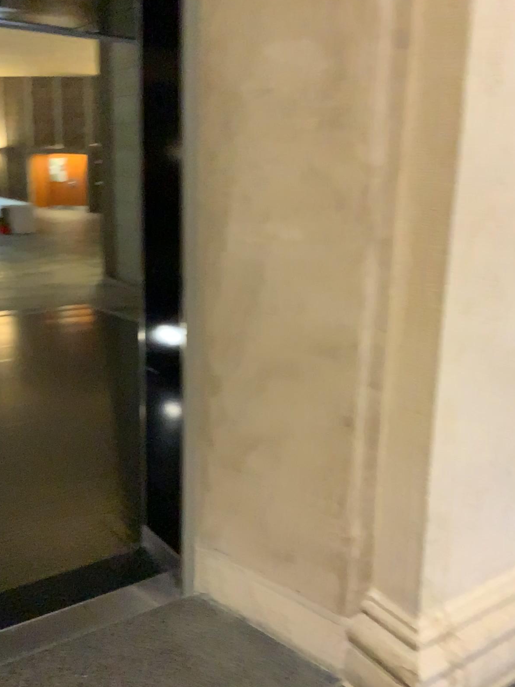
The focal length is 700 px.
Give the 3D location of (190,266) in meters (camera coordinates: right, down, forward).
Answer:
(-0.21, -0.24, 2.16)

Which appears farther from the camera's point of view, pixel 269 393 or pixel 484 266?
pixel 269 393

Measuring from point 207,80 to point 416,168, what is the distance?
27.8 inches

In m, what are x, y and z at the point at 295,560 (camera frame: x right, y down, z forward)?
(0.11, 0.66, 2.15)

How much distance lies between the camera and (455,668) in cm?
196

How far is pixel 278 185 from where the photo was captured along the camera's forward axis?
193cm

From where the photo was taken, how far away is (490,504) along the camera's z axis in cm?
207

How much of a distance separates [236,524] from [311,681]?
50 cm

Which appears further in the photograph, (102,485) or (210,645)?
(102,485)

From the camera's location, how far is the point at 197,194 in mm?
2098

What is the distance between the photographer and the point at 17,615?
7.59 ft

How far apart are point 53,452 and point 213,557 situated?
1.63m

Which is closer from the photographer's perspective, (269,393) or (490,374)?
(490,374)

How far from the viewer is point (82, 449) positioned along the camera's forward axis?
12.5ft

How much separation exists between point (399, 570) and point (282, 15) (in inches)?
61.4

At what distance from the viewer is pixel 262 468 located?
217 centimetres

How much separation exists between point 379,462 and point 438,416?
0.80 feet

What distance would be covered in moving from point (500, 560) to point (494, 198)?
3.65 ft

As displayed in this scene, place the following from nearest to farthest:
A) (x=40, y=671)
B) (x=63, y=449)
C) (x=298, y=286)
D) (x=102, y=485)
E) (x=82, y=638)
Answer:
(x=298, y=286)
(x=40, y=671)
(x=82, y=638)
(x=102, y=485)
(x=63, y=449)

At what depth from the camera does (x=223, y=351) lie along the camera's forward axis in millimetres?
2174

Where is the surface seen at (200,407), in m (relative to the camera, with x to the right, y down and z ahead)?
(-0.19, 0.21, 2.28)

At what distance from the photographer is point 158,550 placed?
267cm

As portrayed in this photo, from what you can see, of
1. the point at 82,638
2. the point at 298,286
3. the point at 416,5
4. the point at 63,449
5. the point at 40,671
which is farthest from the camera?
the point at 63,449
